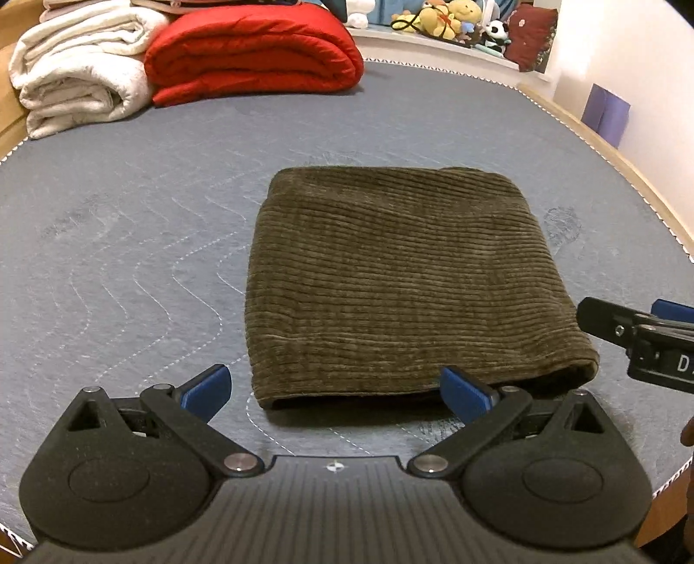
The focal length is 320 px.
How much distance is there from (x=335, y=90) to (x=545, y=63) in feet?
3.803

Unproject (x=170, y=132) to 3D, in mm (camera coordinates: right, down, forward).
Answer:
(-375, -358, 595)

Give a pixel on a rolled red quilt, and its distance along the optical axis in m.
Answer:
(256, 51), 0.645 m

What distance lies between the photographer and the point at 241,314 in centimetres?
29.6

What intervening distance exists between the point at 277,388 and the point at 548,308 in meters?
0.222

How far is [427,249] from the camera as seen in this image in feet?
0.877

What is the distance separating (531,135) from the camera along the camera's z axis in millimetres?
723

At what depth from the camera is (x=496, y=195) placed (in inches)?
12.18

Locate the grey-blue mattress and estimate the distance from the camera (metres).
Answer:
(130, 243), 0.362 metres

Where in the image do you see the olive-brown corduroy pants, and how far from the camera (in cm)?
[403,286], 24.2 cm

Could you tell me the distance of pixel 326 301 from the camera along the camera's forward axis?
0.224 meters

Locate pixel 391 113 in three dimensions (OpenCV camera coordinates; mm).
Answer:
(129, -427, 685)

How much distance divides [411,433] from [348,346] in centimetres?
8.8

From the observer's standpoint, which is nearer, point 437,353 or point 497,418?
point 497,418

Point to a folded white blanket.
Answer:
[77,64]

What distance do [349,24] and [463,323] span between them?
4.575 ft

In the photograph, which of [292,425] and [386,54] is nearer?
[292,425]

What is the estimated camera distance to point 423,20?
3.602ft

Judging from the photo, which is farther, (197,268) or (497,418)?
(197,268)

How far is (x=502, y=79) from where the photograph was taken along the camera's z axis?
1.132 meters

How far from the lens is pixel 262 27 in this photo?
0.580 meters
